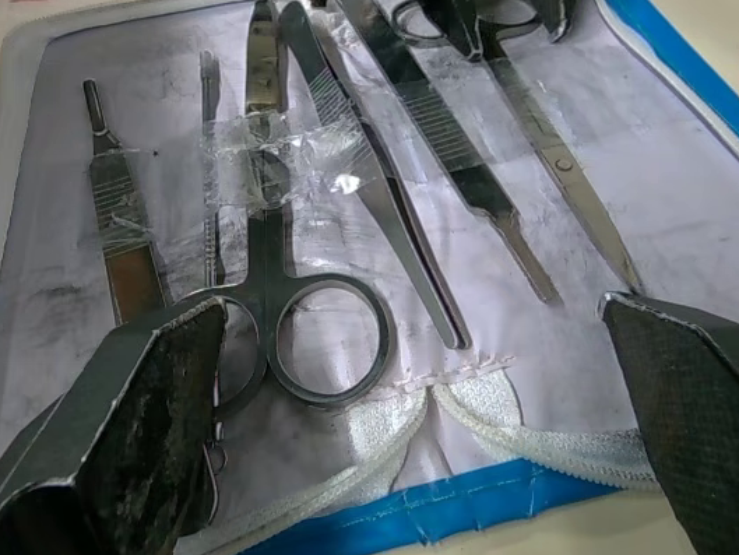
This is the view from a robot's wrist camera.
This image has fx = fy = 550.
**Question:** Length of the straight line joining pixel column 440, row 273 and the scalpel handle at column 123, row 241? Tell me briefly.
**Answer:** The distance is about 6.9 cm.

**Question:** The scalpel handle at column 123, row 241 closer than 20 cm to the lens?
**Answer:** yes

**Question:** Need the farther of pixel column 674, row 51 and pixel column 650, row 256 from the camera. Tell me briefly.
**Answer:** The farther one is pixel column 674, row 51.

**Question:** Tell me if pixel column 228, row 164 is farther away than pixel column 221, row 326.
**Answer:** yes

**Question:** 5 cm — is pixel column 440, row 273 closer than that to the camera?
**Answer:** no

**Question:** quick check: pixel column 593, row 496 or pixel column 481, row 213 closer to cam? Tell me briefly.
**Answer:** That would be pixel column 593, row 496.

